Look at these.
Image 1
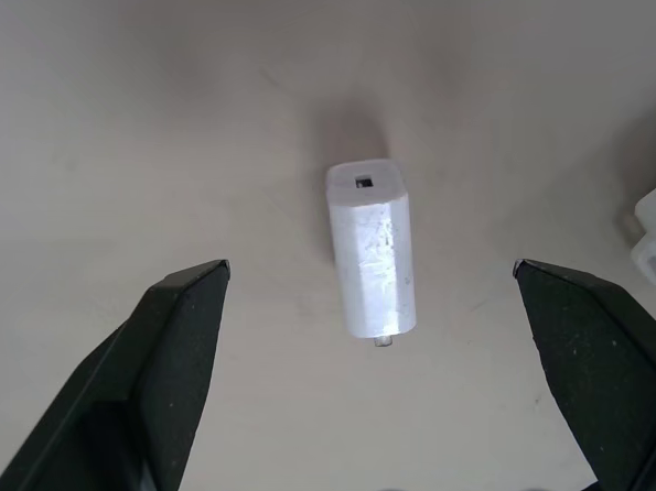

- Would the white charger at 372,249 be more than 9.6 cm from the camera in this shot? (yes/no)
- Yes.
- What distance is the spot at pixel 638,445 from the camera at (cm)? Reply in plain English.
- 6.4 cm from the camera.
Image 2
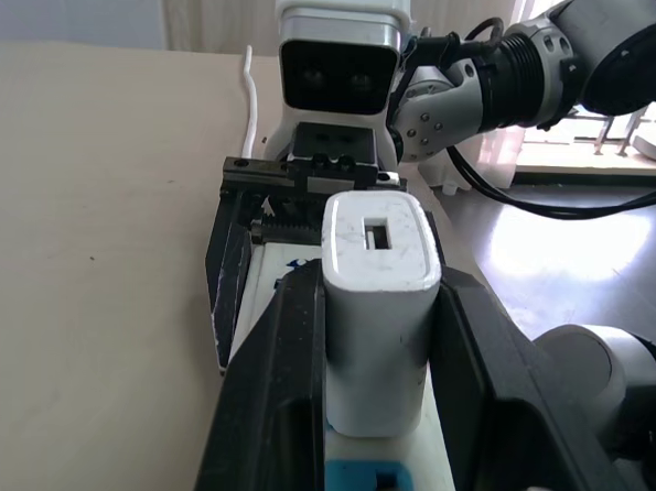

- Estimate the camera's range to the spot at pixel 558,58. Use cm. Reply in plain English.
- Around 25.6 cm.
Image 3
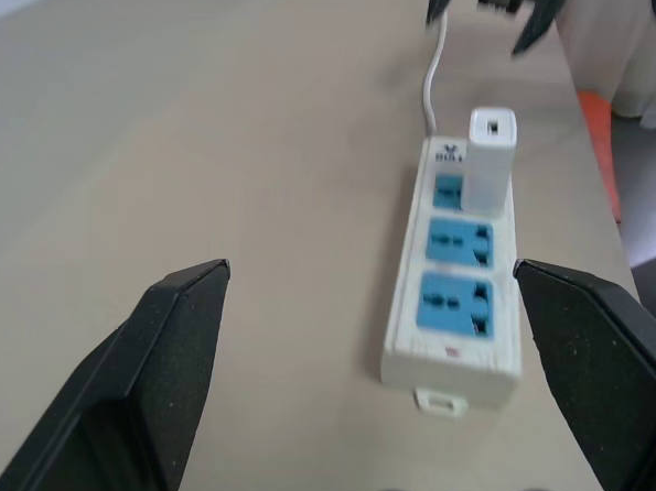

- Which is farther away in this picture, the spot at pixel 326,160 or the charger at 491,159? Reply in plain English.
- The more distant is the spot at pixel 326,160.
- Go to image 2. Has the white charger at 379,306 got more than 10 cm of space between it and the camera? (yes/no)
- No.
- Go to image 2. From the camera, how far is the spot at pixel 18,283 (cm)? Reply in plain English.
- 20.1 cm or so.
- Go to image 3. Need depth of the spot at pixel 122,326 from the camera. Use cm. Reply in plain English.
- The spot at pixel 122,326 sits about 6.8 cm away.
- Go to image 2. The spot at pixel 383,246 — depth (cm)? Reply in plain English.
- Around 9.6 cm.
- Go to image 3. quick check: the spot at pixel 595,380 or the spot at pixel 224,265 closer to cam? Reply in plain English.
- The spot at pixel 595,380 is nearer.
